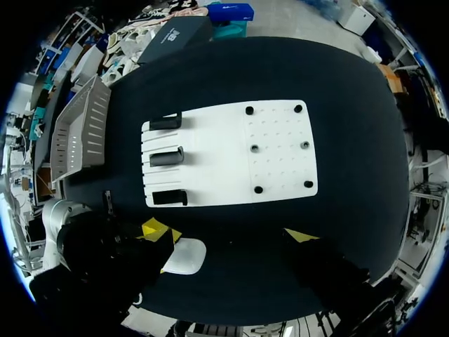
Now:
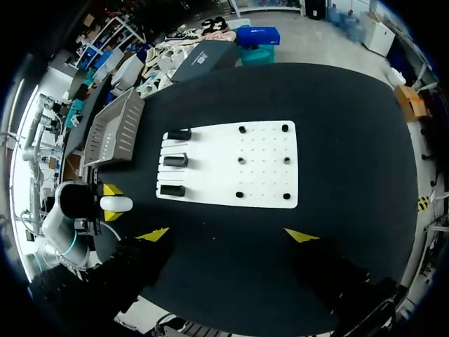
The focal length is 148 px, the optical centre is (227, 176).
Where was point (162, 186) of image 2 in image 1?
[154, 193]
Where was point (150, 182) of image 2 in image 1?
[135, 189]
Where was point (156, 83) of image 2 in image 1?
[119, 70]
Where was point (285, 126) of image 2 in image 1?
[299, 107]
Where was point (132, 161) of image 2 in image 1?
[105, 166]
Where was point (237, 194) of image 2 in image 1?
[255, 189]
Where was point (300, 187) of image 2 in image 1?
[319, 173]
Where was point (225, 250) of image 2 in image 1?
[247, 251]
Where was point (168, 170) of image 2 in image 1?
[157, 171]
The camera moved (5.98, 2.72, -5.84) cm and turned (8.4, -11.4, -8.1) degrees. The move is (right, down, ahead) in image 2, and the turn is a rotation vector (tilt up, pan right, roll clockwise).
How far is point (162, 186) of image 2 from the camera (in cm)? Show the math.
Same point in image 1: (154, 193)
Lens distortion: too large to triangulate
Depth by eye ≈ 28.4 cm
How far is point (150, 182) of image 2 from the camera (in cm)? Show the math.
Same point in image 1: (135, 189)
Lens distortion: too large to triangulate
Depth by eye ≈ 34.2 cm
